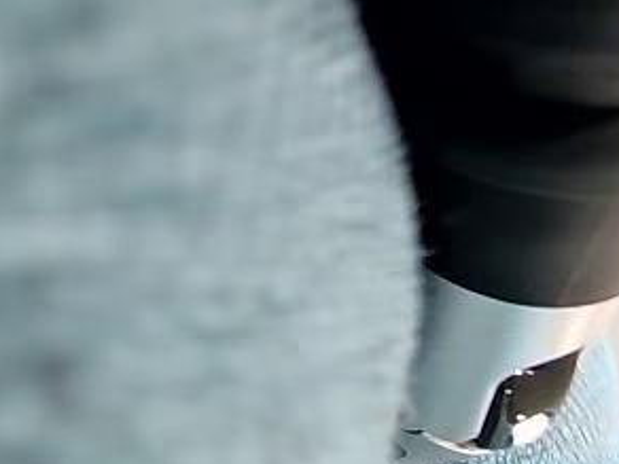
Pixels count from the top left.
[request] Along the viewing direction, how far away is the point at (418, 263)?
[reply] 74 millimeters
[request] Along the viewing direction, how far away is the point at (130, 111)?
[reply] 41 millimeters
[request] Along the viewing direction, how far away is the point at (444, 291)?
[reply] 76 millimeters
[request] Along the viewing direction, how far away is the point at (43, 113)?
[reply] 38 millimeters
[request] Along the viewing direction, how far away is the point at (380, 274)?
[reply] 63 millimeters
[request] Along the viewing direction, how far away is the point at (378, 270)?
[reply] 63 millimeters
